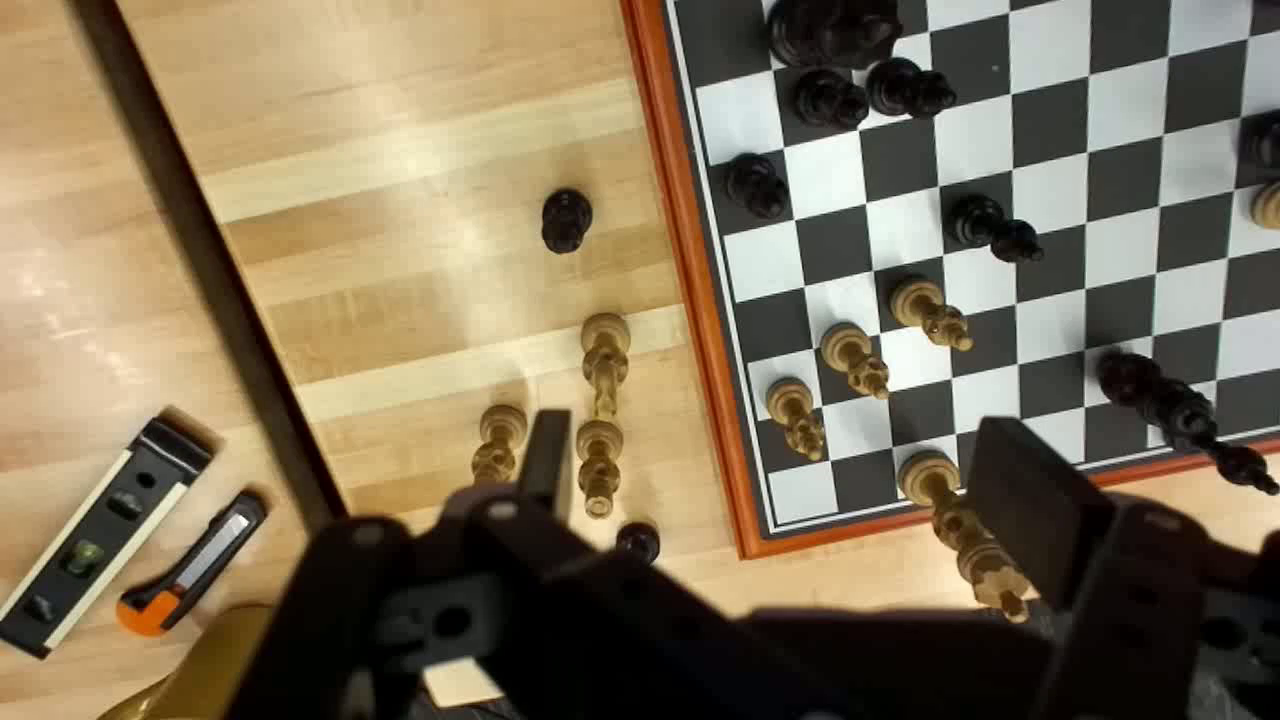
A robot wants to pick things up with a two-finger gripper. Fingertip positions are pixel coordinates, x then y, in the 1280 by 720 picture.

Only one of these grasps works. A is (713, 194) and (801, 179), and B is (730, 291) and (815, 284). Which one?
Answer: A

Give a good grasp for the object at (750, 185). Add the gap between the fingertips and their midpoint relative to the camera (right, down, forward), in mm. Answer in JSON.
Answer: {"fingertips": [[715, 189], [799, 180]], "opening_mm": 42, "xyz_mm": [58, -89, 369]}

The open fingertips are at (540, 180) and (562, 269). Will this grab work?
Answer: Yes

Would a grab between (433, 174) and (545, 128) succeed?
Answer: No

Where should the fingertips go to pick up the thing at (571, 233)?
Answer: [[563, 186], [567, 257]]

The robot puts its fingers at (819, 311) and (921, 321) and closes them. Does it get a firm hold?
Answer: No

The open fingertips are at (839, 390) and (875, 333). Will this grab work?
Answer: Yes

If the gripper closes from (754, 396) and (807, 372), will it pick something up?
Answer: No

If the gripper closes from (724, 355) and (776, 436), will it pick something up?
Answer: No

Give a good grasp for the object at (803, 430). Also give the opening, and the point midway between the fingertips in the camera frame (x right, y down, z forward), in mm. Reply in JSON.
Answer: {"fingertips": [[792, 380], [803, 461]], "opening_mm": 53, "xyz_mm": [88, 34, 413]}

